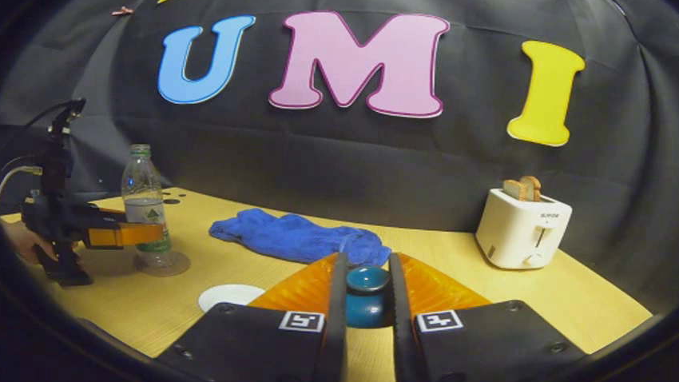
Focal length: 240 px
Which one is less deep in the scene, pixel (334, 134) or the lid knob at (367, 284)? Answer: lid knob at (367, 284)
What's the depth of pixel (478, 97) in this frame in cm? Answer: 42
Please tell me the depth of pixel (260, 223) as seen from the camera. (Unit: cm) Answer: 49
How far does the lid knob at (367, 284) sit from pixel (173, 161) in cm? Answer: 83
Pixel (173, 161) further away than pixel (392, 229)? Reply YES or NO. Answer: YES
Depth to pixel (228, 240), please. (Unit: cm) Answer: 44
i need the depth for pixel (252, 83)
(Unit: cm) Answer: 50
